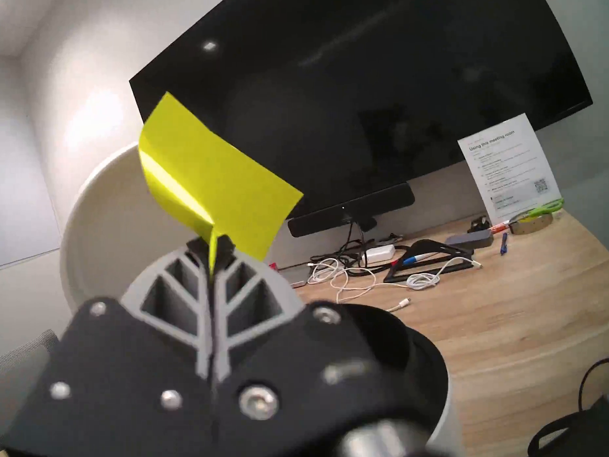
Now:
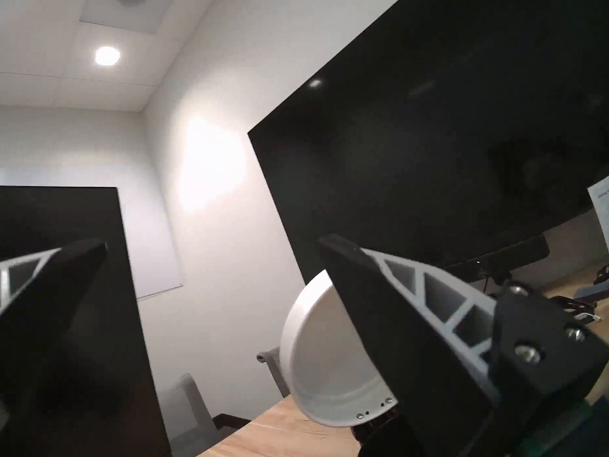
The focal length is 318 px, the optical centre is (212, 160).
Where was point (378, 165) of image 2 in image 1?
[253, 115]
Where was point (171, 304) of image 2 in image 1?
[46, 266]
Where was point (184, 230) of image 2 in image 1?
[63, 189]
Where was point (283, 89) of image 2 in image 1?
[168, 37]
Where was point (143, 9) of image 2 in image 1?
out of view
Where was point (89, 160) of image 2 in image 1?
out of view
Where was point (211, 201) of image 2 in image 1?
[92, 156]
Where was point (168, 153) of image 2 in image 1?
[46, 105]
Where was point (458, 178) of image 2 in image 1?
[326, 128]
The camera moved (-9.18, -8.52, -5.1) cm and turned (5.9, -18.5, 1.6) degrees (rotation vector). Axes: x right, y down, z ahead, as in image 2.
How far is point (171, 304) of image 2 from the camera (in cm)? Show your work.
In image 1: (46, 266)
Lens distortion: too large to triangulate
Depth by eye: about 262.8 cm
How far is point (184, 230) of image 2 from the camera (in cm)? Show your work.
In image 1: (63, 189)
Lens distortion: small
With the camera's turn undone = (63, 189) rotated by (-5.9, 18.5, -1.6) degrees = (175, 221)
Disparity in x = 175 - 184 = -9 px, too small to triangulate
Depth by eye: about 275.6 cm
